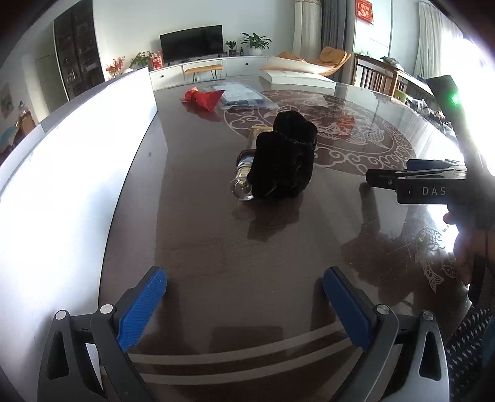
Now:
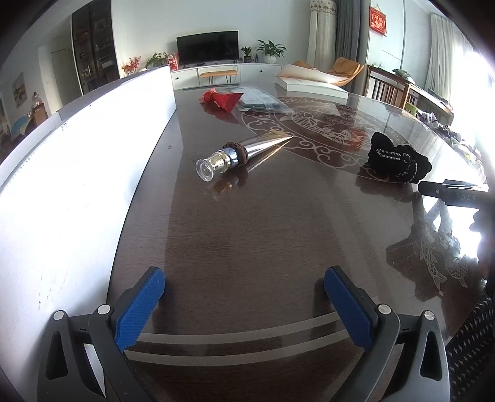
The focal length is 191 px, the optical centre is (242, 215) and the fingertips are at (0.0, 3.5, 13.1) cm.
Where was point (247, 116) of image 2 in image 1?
[229, 114]
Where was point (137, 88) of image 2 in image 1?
[117, 92]
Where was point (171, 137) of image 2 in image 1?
[154, 139]
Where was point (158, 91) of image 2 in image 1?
[136, 96]
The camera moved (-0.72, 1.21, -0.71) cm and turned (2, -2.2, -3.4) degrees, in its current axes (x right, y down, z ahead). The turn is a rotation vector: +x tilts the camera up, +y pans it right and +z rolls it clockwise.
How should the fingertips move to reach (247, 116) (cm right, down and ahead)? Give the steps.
Match in image 1: (229, 114)
Lens distortion: too large to triangulate
Depth by eye ≈ 28.8 cm
Right of the camera ≈ 0.8 cm
Down from the camera ≈ -16.5 cm
Offset = (right, down, depth) - fingertips = (0.8, -16.5, 28.8) - (0.0, 3.5, 13.1) = (0.8, -20.0, 15.7) cm
Between the fingers? no
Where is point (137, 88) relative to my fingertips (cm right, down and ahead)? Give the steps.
Match in image 1: (117, 92)
Lens distortion: too large to triangulate
Depth by eye ≈ 15.0 cm
Right of the camera ≈ -11.5 cm
Down from the camera ≈ -13.8 cm
Offset = (right, down, depth) - fingertips = (-11.5, -13.8, 15.0) - (0.0, 3.5, 13.1) = (-11.5, -17.3, 1.9) cm
Between the fingers? no
